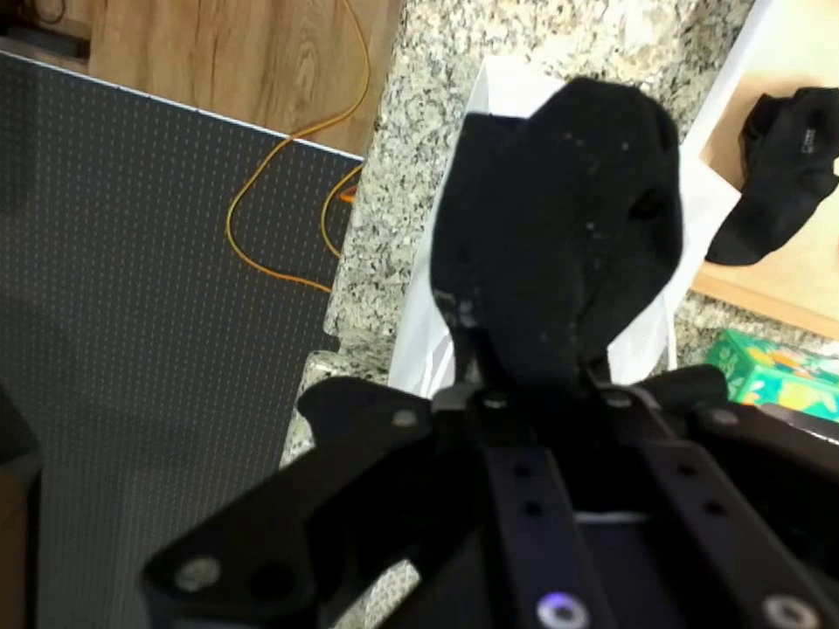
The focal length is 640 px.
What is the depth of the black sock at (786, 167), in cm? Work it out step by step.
Actual size ≈ 16.7 cm
Opposite edges: (762, 257), (809, 88)
Size in the image = sqrt((809 - 762)^2 + (257 - 88)^2) = 175 px
Depth = focal length * actual size / size in the image = 640 * 16.7 / 175 = 61.1 cm
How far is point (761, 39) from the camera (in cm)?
60.0
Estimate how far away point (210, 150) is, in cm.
151.4
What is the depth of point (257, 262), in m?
1.63
